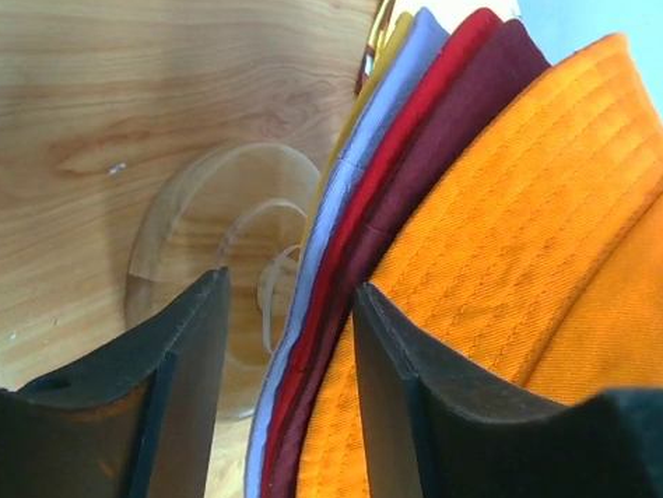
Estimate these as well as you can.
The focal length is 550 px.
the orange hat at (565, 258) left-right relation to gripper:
right
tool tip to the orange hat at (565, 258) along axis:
8 mm
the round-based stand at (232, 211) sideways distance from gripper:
left: 31 mm
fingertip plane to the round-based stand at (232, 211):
97 mm
